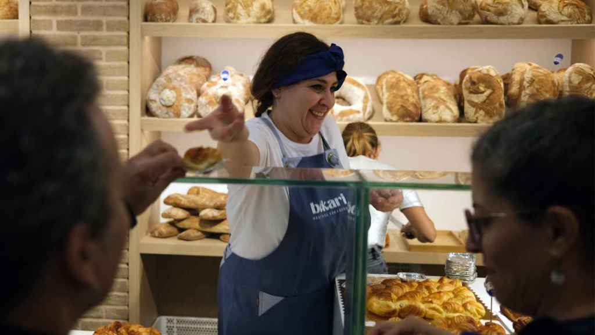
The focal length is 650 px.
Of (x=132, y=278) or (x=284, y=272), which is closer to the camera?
(x=284, y=272)

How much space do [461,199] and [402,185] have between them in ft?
0.54

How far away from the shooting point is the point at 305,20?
11.2 ft

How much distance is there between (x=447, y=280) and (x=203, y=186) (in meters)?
2.25

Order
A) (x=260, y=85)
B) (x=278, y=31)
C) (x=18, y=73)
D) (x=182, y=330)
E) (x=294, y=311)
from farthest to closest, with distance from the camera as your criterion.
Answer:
(x=278, y=31)
(x=182, y=330)
(x=260, y=85)
(x=294, y=311)
(x=18, y=73)

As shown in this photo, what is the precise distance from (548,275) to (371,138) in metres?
2.35

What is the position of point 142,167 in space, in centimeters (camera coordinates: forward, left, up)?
(114, 27, 0)

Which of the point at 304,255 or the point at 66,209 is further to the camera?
the point at 304,255

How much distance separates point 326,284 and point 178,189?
2128mm

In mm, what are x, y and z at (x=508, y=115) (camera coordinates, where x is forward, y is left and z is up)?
(905, -293, 72)

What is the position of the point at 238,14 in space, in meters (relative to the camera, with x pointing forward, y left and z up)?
(3.45, 0.31, 0.81)

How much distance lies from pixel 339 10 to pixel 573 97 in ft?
8.69

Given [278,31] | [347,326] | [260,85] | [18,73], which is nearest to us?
[18,73]

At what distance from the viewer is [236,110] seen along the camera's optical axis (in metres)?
1.33

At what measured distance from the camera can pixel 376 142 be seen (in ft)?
10.6

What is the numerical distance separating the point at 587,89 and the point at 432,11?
0.90 meters

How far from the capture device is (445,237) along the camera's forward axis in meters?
1.67

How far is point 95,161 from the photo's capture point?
2.19ft

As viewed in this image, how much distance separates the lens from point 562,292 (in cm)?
87

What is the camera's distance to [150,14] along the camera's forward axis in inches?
137

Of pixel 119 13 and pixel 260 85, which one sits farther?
pixel 119 13

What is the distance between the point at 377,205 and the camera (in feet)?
4.82

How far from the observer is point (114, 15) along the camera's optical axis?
3.46m
